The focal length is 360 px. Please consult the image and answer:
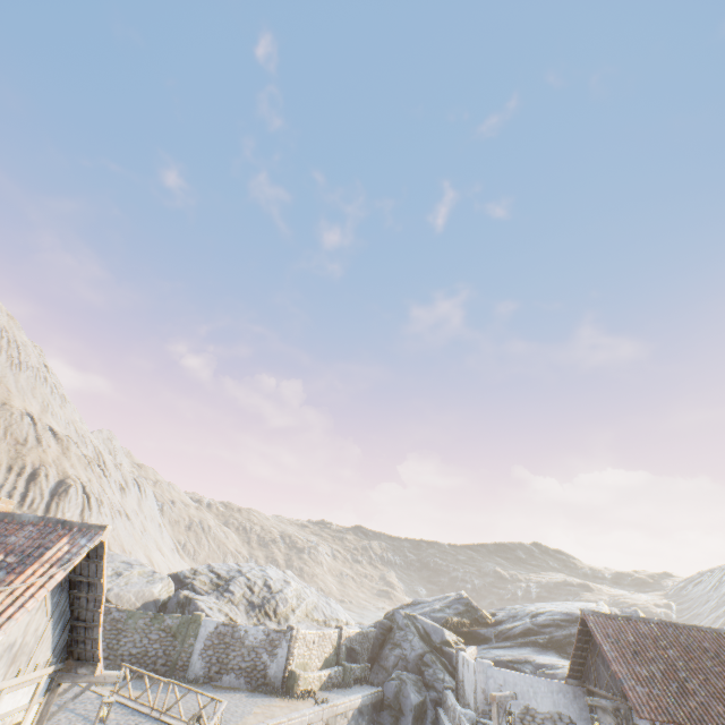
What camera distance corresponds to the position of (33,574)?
274 inches

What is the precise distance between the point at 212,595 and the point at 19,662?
24980 mm

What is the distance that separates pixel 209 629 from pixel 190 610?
3328mm

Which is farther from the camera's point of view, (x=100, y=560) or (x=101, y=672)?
(x=101, y=672)

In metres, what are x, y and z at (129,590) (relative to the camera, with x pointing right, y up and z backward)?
(-15.94, -15.63, -24.83)

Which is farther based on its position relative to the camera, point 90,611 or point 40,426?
point 40,426

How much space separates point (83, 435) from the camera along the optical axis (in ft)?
243

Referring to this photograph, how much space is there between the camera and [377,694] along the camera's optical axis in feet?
79.2

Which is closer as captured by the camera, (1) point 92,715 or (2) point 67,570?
(2) point 67,570

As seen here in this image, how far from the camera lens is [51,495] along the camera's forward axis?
1806 inches

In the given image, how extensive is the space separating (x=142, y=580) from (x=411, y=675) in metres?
20.2

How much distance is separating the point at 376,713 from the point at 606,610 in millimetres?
22148

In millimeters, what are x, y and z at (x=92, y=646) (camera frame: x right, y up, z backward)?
(-6795, -7137, -9117)

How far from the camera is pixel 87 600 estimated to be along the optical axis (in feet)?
28.9

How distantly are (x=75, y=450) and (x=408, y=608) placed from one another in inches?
2237

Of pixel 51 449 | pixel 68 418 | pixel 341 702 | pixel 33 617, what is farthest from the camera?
pixel 68 418

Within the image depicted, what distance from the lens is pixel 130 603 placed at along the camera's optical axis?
2447 centimetres

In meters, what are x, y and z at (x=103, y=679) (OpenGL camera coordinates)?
(-6.76, -8.26, -9.46)

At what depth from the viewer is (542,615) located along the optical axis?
105ft

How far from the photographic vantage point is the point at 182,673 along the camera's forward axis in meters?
21.0

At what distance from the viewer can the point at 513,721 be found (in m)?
13.2

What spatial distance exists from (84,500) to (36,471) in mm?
6819

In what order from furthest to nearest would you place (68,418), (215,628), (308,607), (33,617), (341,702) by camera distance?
(68,418)
(308,607)
(215,628)
(341,702)
(33,617)
